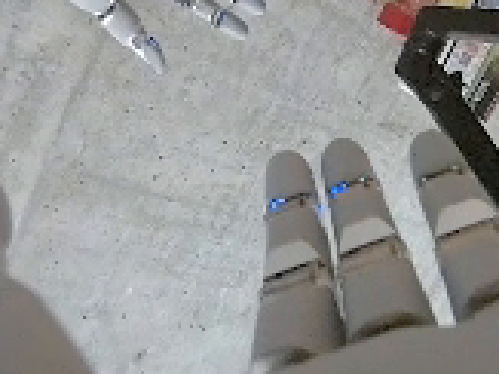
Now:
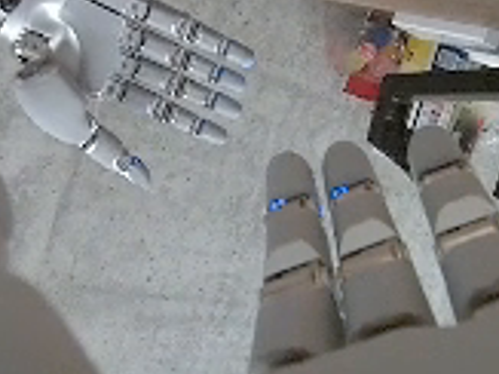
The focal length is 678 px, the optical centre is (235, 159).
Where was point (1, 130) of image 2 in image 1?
[24, 1]
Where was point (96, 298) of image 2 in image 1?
[100, 189]
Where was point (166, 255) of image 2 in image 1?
[175, 157]
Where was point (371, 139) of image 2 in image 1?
[399, 70]
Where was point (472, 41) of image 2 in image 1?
out of view
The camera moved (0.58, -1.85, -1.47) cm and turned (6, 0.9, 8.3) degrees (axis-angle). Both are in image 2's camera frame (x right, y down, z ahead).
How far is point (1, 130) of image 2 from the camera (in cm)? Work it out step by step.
In image 1: (24, 1)
Lens distortion: small, but non-square pixels can throw off triangulation
Estimated depth ≈ 92.9 cm
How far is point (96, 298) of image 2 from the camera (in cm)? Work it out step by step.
In image 1: (100, 189)
Lens distortion: small, but non-square pixels can throw off triangulation
Estimated depth ≈ 108.5 cm
